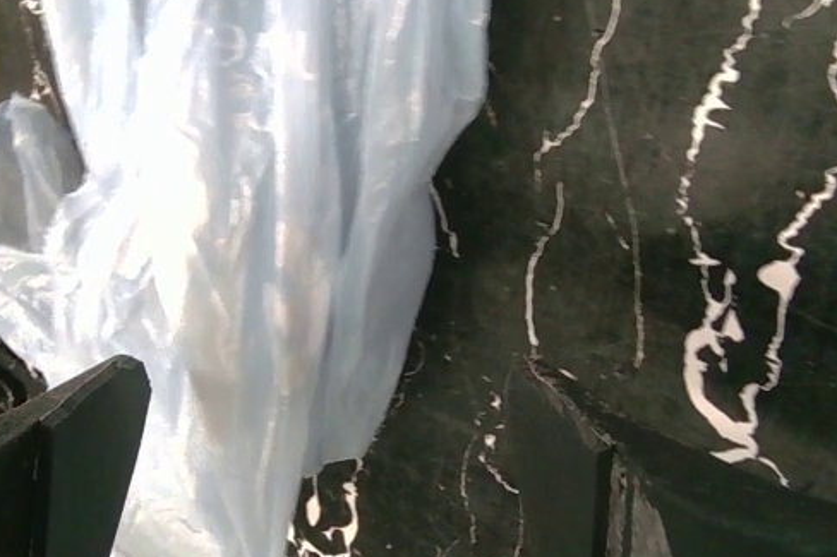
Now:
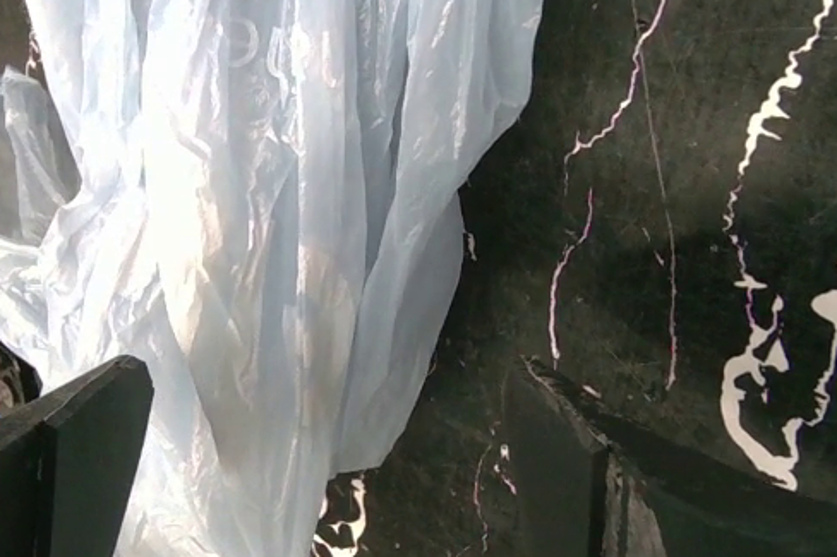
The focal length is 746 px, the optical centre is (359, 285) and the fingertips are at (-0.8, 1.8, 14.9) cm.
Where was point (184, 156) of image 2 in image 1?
[178, 141]
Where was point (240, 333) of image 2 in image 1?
[224, 303]
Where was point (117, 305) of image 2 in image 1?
[115, 284]
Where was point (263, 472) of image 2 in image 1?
[245, 439]
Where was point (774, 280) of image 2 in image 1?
[726, 256]
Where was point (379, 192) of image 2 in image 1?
[355, 180]
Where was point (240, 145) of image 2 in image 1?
[227, 134]
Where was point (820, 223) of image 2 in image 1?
[761, 201]
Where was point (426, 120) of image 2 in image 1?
[387, 106]
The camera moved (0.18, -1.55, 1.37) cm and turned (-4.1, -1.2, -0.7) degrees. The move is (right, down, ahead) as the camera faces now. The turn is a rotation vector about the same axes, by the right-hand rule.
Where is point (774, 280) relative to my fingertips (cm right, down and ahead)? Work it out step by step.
In image 1: (726, 256)
Lens distortion: small
With the camera's turn undone = (726, 256) rotated by (4.1, 1.2, 0.7) degrees = (748, 206)
Parallax in y = 206 - 280 = -74 px
Pixels from centre = 206 - 285 = -79 px
Depth = (focal length × move down - pixels from centre × move ahead) / parallax = (746 × (-1.55) - (-79) × 1.37) / (-74) = (-1156.3 - (-108.23)) / (-74) = -1048.07 / (-74) = 14.2 cm
Right of the camera = (x - centre x) × depth / focal length = (774 - 359) × 14.2 / 746 = 7.9 cm
Down from the camera = (y - centre y) × depth / focal length = (280 - 285) × 14.2 / 746 = -0.1 cm
From the fingertips = (right, down, depth) - fingertips = (7.9, -0.1, 14.2) - (-0.8, 1.8, 14.9) = (8.7, -1.9, -0.7) cm
Is that point where the fingertips would close? no
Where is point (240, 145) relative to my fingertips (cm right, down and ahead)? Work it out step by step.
In image 1: (227, 134)
Lens distortion: small
With the camera's turn undone = (227, 134) rotated by (4.1, 1.2, 0.7) degrees = (243, 77)
Parallax in y = 77 - 145 = -68 px
Pixels from centre = 77 - 285 = -208 px
Depth = (focal length × move down - pixels from centre × move ahead) / parallax = (746 × (-1.55) - (-208) × 1.37) / (-68) = (-1156.3 - (-284.96)) / (-68) = -871.34 / (-68) = 12.8 cm
Right of the camera = (x - centre x) × depth / focal length = (240 - 359) × 12.8 / 746 = -2.0 cm
Down from the camera = (y - centre y) × depth / focal length = (145 - 285) × 12.8 / 746 = -2.4 cm
From the fingertips = (right, down, depth) - fingertips = (-2.0, -2.4, 12.8) - (-0.8, 1.8, 14.9) = (-1.2, -4.2, -2.1) cm
Is that point where the fingertips would close? no
